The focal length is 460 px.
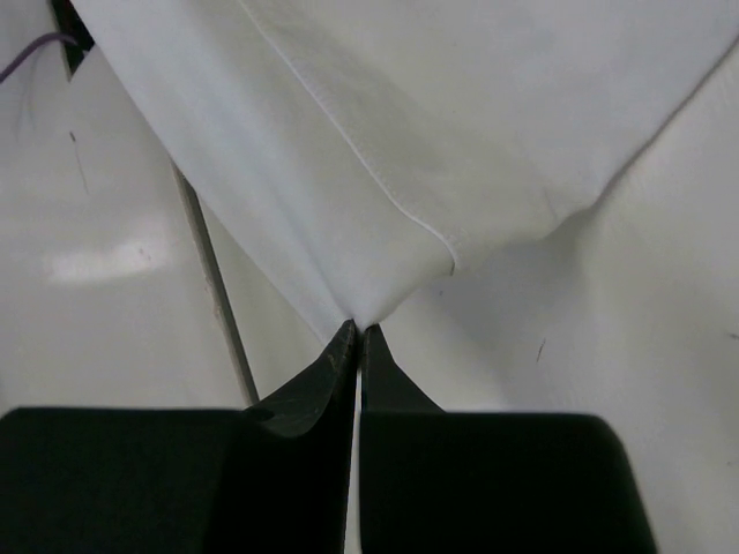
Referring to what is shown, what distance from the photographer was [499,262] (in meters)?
0.281

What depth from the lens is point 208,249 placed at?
40.7cm

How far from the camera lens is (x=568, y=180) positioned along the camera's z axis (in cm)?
25.1

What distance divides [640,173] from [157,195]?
39.9 cm

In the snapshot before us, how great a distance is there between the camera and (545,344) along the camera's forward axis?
10.73 inches

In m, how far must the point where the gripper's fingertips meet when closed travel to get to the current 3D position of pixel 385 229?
0.042

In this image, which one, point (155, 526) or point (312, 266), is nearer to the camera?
point (155, 526)

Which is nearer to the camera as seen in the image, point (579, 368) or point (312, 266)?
point (312, 266)

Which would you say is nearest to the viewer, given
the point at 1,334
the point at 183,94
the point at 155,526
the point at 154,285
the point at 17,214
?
the point at 155,526

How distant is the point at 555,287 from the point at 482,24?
16.2cm

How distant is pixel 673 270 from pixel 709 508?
12.9cm

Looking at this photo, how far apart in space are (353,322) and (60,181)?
0.531 m

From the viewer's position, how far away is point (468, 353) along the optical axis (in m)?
0.297

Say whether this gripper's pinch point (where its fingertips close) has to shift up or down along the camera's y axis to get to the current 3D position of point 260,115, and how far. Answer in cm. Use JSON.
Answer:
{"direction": "up", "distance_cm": 8.4}

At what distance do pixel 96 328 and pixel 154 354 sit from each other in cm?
10.6

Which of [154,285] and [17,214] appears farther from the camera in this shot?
[17,214]

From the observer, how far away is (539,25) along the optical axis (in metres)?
0.253

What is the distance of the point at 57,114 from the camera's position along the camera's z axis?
50.7cm

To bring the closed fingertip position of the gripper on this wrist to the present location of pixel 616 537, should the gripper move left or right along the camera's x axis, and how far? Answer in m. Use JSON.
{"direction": "right", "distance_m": 0.021}

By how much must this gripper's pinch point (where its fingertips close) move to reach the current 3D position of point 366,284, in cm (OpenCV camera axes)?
(0.1, -1.5, 0.7)

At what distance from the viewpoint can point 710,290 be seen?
230 millimetres

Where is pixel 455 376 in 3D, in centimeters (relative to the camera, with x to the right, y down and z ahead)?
(5.1, 6.9, 30.3)

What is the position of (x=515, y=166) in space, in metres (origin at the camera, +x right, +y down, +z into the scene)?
(0.077, -0.061, 0.256)

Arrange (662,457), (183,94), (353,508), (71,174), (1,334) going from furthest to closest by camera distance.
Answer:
(1,334) > (71,174) > (662,457) > (183,94) > (353,508)

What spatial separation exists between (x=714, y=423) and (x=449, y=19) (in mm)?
272

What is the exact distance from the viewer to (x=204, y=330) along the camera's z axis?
1.355 feet

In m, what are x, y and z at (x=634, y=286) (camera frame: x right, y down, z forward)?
(0.139, 0.007, 0.246)
